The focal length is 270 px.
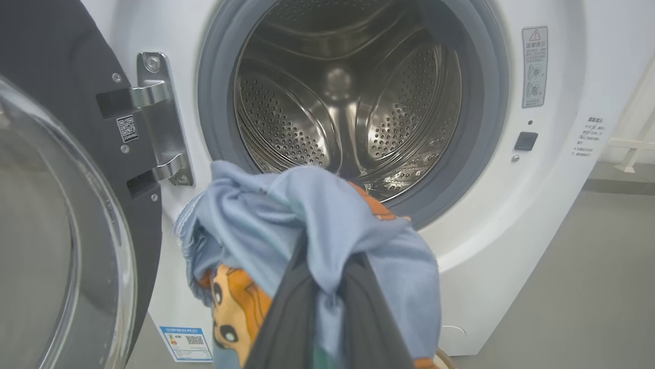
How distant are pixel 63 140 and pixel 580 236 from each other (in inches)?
49.95

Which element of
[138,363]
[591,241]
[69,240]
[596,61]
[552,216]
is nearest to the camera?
[69,240]

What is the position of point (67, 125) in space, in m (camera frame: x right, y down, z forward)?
(-0.172, -0.039, 0.174)

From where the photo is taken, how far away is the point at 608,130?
0.28m

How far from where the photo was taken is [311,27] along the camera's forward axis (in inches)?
18.84

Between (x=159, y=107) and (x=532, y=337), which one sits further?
(x=532, y=337)

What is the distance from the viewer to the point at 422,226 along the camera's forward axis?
36.3cm

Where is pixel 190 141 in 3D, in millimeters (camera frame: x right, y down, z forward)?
(-146, -46, 287)

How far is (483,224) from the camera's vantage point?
35.6 cm

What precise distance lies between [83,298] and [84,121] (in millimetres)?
123

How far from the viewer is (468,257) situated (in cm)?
36.7

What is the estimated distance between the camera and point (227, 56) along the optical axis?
24.5 centimetres

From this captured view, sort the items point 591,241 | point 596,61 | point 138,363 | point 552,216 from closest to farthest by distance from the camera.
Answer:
point 596,61 → point 552,216 → point 138,363 → point 591,241

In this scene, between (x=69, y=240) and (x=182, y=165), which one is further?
(x=182, y=165)

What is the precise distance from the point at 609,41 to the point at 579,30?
0.111 ft

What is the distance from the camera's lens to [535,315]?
61.3cm

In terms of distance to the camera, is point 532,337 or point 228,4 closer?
point 228,4

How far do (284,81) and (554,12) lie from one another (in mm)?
444

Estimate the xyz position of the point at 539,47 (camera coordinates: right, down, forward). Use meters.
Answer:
(0.209, -0.135, 0.248)

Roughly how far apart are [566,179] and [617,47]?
0.15m

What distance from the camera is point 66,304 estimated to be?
0.19m

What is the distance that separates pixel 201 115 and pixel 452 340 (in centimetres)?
53.0

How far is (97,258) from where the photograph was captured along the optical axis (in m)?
0.17
